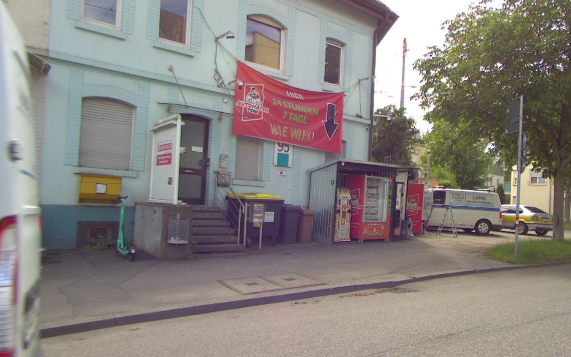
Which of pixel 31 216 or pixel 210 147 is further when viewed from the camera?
pixel 210 147

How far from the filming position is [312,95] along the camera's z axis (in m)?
13.1

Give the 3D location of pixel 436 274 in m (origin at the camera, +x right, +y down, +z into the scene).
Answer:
(3.19, 1.94, 8.79)

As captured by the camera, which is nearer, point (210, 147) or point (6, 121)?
point (6, 121)

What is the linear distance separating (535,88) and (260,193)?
903 cm

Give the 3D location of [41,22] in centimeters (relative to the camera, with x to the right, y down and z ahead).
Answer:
(-102, -63, 180)

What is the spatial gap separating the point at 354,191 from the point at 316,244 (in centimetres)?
240

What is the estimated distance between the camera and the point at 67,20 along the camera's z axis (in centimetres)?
186

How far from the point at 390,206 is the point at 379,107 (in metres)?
9.89

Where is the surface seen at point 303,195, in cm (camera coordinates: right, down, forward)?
(56, 50, 1305)

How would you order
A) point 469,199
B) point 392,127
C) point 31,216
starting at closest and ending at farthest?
point 31,216, point 469,199, point 392,127

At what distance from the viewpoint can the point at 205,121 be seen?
11288mm

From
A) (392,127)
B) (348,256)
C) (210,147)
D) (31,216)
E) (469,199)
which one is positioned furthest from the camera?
(392,127)

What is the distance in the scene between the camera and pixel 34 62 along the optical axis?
178 cm

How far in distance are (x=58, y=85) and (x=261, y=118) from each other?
10256mm

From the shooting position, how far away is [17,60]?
175cm

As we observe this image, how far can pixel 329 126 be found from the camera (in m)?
13.5

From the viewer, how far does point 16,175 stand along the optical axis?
167 centimetres

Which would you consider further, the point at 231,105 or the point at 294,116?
the point at 294,116

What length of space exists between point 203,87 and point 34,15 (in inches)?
369

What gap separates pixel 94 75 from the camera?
1.86 meters

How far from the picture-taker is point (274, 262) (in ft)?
28.6

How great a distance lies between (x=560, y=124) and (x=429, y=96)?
424 cm
